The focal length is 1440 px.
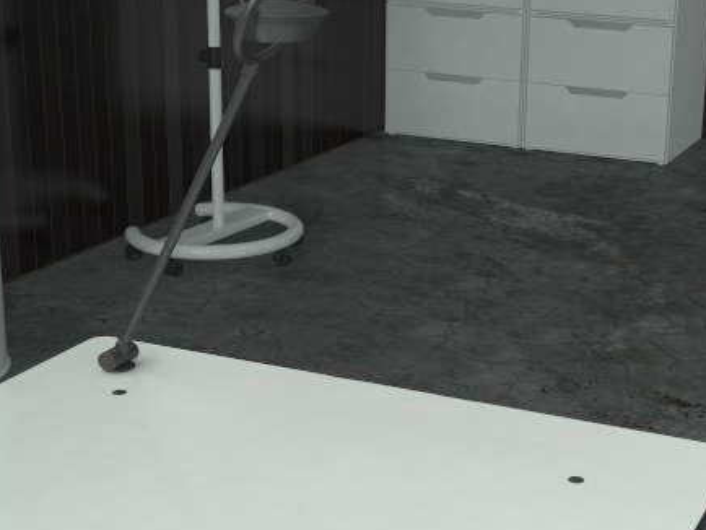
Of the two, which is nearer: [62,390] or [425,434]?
[425,434]

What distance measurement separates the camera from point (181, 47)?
4.96 m

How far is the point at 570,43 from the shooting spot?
5.86 metres

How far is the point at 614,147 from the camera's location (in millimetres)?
5905

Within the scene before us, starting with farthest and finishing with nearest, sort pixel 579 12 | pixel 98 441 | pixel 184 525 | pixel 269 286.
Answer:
pixel 579 12 → pixel 269 286 → pixel 98 441 → pixel 184 525

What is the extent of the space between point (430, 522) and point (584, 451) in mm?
247

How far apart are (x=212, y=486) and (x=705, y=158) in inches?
185

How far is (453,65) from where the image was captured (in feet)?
20.1

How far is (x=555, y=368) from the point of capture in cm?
369

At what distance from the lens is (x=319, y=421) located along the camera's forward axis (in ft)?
5.76

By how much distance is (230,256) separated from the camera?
438 cm

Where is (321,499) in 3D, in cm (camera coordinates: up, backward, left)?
(-25, -156, 3)

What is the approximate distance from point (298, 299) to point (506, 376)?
810 mm

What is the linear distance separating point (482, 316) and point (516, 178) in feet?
5.38

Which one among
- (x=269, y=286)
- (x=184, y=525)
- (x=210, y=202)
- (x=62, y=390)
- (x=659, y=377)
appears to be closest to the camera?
(x=184, y=525)

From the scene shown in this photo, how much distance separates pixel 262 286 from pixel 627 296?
3.53 ft

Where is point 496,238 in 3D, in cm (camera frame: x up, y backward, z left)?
(9, -481, -48)

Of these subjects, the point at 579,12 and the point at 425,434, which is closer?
the point at 425,434

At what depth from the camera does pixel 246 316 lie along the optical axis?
13.4ft

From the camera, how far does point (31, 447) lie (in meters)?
1.70

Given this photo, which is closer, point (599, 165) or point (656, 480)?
point (656, 480)

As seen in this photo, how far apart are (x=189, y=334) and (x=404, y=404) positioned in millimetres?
2208

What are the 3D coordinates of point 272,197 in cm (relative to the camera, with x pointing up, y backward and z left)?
(25, -532, 29)
